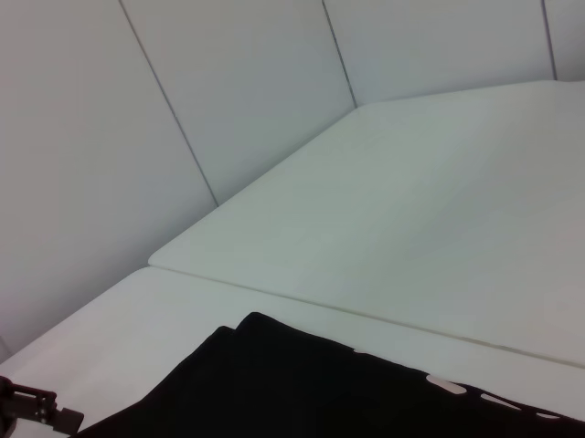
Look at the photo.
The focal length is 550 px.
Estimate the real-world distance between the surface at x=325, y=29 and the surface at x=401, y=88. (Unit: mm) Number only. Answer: 187
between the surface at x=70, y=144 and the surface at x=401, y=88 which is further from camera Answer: surface at x=401, y=88
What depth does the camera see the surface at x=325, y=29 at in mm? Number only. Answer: 1085
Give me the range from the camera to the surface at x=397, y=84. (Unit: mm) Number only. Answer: 1071
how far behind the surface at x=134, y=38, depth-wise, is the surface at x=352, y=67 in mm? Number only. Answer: 269
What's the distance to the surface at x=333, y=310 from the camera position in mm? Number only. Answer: 548
